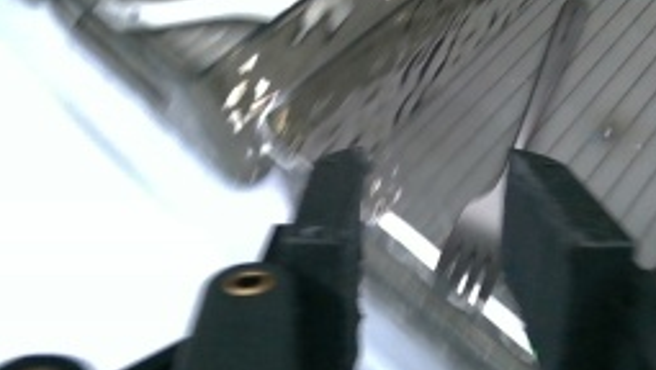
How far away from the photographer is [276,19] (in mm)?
195

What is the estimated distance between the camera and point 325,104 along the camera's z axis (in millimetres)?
247

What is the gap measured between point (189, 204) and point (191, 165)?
0.020 metres

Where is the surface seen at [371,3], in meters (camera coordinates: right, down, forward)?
(0.018, -0.073, 0.221)

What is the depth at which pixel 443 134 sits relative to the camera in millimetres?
251

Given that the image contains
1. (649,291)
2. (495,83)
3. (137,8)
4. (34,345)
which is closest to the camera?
(649,291)

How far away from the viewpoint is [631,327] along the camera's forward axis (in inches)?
2.58

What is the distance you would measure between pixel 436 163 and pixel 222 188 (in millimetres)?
94

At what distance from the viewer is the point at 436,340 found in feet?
0.663

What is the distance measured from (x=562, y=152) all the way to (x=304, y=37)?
124 millimetres

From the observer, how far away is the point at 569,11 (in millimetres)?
279

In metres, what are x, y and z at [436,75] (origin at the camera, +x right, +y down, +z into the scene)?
(0.051, -0.052, 0.259)

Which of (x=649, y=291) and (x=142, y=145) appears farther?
(x=142, y=145)

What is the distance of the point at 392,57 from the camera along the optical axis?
0.809 feet

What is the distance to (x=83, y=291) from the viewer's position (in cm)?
23.6

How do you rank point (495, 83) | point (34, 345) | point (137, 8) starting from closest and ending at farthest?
point (34, 345)
point (495, 83)
point (137, 8)

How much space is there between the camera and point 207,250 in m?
0.238

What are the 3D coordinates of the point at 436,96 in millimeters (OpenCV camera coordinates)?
(52, -42, 261)

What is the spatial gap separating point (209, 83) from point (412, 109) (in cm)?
10.4

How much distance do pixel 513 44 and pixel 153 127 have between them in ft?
0.593

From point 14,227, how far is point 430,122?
0.189 metres

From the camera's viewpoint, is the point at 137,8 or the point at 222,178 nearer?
the point at 222,178

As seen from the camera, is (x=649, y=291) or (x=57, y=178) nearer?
(x=649, y=291)
